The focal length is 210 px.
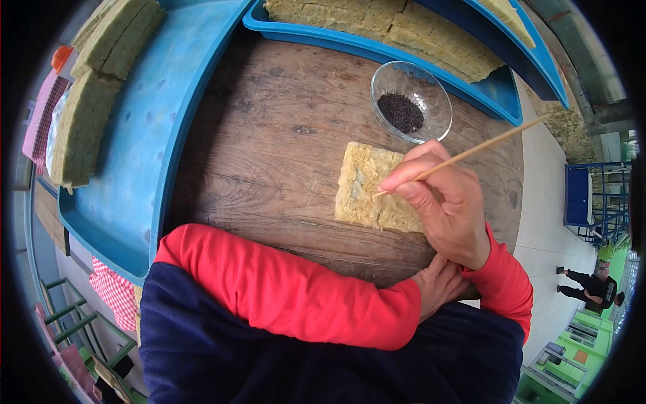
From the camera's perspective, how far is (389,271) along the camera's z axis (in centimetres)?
21.2

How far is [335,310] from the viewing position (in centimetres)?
14.6

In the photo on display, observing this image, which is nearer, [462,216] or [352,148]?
[462,216]

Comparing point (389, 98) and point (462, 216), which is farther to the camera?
point (389, 98)

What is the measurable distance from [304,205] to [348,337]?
0.129 m

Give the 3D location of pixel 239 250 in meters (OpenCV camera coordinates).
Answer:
(-0.067, 0.034, 0.142)

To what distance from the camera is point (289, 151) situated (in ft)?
0.647

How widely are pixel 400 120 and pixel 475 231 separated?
0.140m

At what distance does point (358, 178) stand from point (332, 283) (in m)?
0.095

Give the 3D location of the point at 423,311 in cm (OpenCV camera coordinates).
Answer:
(9.7, 10.9, 17.3)

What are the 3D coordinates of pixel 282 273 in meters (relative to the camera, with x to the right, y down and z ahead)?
(-0.034, 0.051, 0.145)

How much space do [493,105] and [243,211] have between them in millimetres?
330

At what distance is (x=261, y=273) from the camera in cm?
13.8

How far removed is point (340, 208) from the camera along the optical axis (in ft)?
0.605

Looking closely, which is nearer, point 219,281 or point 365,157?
point 219,281

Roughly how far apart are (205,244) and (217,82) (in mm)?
181

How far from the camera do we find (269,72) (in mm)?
191

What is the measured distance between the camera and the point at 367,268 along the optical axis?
20.8 centimetres

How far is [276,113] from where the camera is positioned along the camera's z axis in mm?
195

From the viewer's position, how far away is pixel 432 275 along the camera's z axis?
0.606 feet

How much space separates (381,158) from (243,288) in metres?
0.163
